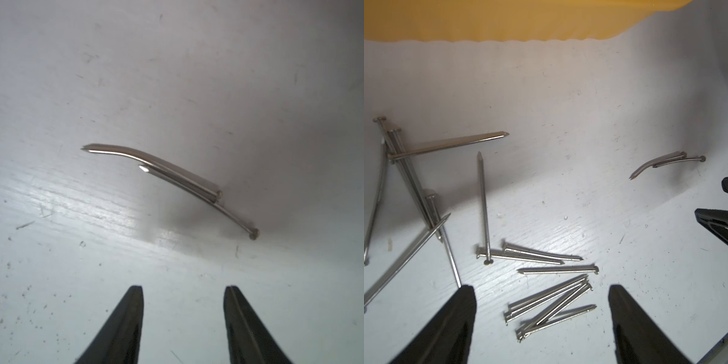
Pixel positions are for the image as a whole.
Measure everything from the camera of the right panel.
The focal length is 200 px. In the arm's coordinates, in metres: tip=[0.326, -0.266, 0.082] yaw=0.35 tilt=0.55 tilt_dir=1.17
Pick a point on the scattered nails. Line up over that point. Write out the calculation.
Scattered nails: at (484, 208)
Where the gripper would land: (511, 241)
Error right in the image ≈ -0.020 m
Error up in the image ≈ 0.027 m
Image right, in the arm's axes = (cos(yaw), sin(yaw)) = (cos(0.35), sin(0.35)) = (0.939, 0.343)
Image up, in the arm's axes = (-sin(yaw), cos(yaw)) = (-0.343, 0.939)
Move = error right · image right + error up · image up = -0.020 · (0.939, 0.343) + 0.027 · (-0.343, 0.939) = (-0.028, 0.018) m
New position = tip + move = (0.326, -0.266) + (-0.028, 0.018) = (0.298, -0.248) m
Length of the move = √((-0.028)² + 0.018²) = 0.033 m
Lined up before the move (within 0.02 m)? 0.033 ≥ 0.02, so no
